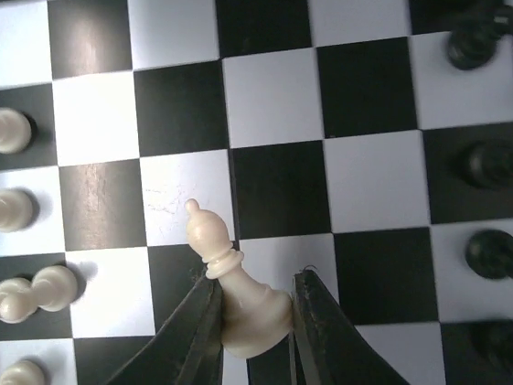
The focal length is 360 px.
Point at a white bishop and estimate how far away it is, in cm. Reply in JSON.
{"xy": [229, 280], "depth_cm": 8.2}
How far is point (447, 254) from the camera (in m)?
0.116
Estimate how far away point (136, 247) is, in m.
0.127
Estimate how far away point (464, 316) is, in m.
0.115
